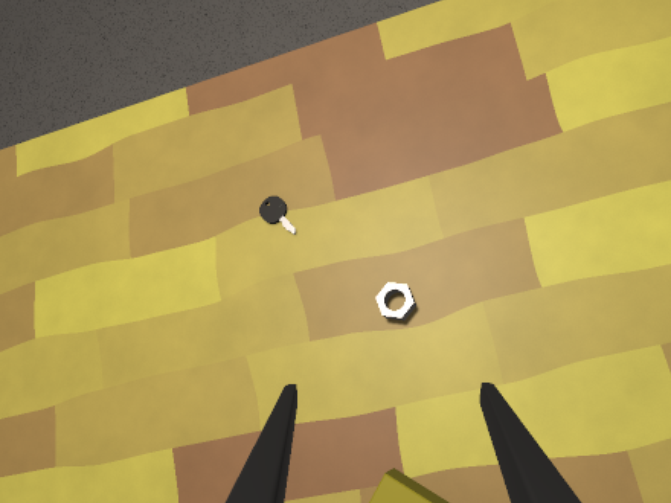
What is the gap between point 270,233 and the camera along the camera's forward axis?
460mm

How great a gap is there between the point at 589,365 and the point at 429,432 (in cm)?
12.2

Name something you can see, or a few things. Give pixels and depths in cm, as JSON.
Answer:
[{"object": "nut", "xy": [388, 293], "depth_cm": 40.4}, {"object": "key", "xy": [276, 212], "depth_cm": 45.9}]

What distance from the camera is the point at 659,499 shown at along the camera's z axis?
321mm

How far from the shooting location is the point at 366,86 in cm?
47.1

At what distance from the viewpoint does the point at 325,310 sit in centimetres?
42.6

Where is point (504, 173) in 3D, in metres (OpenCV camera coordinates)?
(0.131, -0.060, 0.414)

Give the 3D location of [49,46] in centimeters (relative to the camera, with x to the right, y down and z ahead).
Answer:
(-76.5, -54.6, 156.4)

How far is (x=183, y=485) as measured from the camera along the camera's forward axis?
0.42m

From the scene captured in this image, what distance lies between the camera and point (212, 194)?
488 mm

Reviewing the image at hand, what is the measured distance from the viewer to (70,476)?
0.45m

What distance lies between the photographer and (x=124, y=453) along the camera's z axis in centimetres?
44.4

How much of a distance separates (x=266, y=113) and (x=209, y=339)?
0.20 metres
